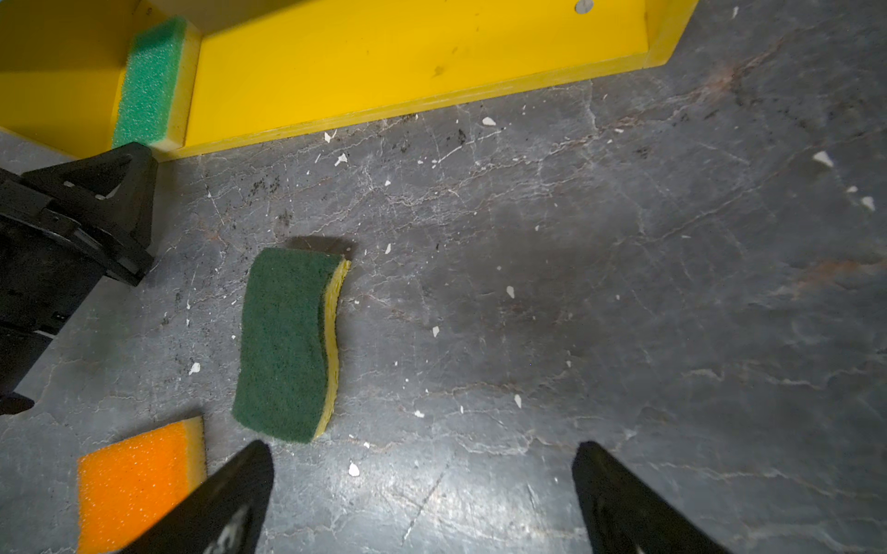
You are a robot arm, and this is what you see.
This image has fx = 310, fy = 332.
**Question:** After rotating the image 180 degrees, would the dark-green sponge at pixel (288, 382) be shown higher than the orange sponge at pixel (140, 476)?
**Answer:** no

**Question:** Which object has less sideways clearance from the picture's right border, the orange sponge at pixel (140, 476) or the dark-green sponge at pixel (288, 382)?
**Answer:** the dark-green sponge

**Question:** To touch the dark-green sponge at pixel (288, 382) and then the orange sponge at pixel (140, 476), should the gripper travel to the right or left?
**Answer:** left

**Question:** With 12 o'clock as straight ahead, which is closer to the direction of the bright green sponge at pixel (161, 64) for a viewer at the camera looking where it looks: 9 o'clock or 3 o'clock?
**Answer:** 9 o'clock

